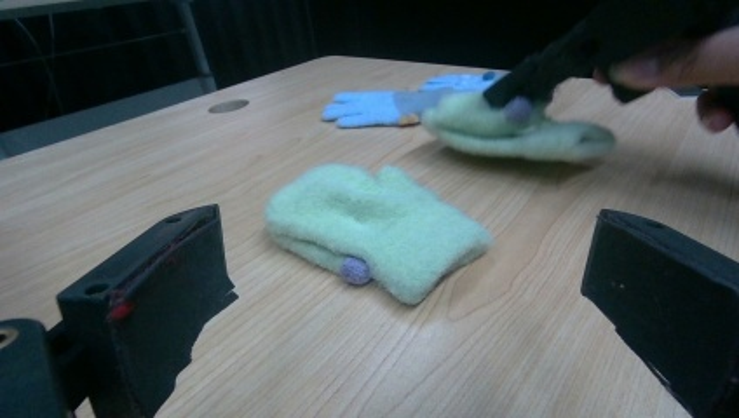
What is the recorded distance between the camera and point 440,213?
0.197 metres

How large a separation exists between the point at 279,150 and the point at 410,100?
0.442ft

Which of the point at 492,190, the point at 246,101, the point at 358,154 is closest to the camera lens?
the point at 492,190

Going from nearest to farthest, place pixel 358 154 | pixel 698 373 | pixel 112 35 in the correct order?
pixel 698 373 → pixel 358 154 → pixel 112 35

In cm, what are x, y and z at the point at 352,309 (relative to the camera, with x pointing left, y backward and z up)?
(0.8, -17.4, -4.6)

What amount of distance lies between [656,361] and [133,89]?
176.3cm

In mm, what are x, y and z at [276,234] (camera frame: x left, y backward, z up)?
(51, -209, -14)

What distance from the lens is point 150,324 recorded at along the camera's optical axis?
66 mm

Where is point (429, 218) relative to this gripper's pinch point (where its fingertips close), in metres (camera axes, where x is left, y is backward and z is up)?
(-0.021, -0.082, 0.003)

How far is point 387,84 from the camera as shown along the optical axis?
474 millimetres

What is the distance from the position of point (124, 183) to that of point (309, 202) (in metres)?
0.198

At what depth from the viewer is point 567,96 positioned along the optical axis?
1.230ft

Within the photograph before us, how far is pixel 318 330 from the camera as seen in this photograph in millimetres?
166

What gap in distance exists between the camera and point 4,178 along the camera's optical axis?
0.349 m

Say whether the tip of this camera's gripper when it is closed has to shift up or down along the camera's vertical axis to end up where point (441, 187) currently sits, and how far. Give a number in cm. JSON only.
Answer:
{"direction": "up", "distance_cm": 2.2}

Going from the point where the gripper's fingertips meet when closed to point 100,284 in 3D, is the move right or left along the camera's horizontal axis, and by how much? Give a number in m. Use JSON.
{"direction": "left", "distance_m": 0.053}

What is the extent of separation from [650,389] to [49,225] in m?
0.356

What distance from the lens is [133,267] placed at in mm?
65

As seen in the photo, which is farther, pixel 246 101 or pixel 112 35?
pixel 112 35

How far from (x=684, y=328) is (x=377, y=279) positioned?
0.405 feet

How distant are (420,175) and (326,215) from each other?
93 mm

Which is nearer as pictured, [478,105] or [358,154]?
[478,105]

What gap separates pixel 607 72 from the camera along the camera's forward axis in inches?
7.79

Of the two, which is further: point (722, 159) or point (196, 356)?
point (722, 159)

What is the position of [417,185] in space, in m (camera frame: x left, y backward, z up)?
(-0.028, -0.224, 0.014)

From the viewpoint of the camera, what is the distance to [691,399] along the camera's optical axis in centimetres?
6.6

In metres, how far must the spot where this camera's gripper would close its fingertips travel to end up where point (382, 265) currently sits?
0.064
